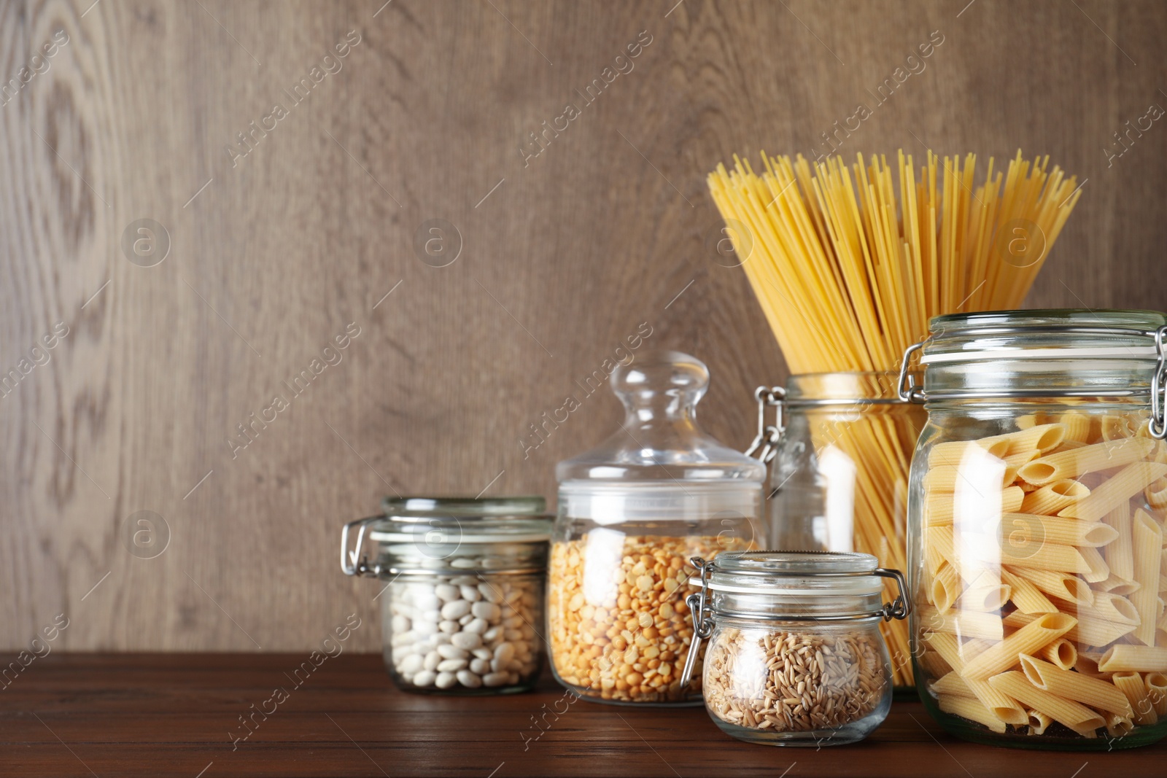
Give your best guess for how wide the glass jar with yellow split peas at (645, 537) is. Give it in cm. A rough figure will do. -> 9
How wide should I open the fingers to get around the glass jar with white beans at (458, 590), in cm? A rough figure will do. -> 8
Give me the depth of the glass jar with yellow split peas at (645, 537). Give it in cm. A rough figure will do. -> 71
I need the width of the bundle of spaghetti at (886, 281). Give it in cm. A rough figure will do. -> 13
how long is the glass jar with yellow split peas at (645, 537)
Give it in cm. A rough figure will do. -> 16
